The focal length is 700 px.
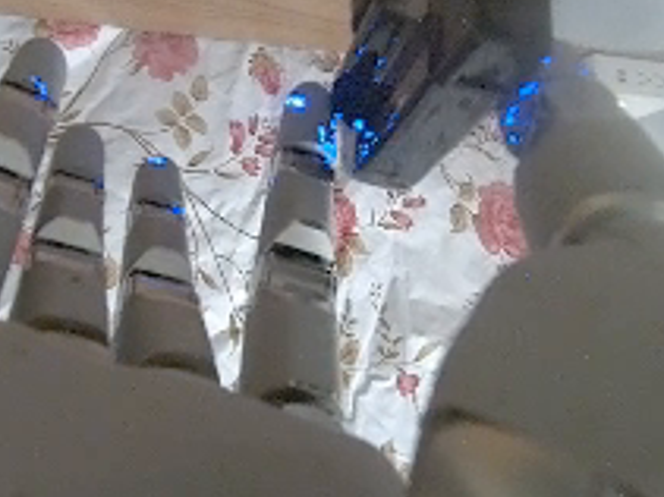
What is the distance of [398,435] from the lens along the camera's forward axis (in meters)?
0.63

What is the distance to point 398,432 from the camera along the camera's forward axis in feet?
2.08

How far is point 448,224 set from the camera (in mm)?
708

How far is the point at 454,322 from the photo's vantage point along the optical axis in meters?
0.68

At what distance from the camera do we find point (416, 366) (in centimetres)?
65.5

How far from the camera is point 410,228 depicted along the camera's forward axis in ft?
2.26

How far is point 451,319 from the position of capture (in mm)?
682

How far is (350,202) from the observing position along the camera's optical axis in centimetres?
67.1

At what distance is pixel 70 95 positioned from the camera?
59.0 centimetres

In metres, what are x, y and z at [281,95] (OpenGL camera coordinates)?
(-0.051, 0.138, -0.676)
